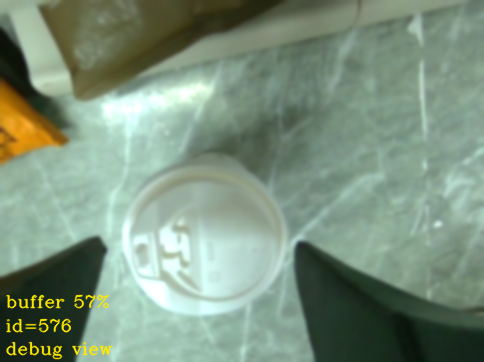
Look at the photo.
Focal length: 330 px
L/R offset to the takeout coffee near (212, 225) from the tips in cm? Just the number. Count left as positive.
-0.6
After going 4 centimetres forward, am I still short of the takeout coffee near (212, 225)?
No
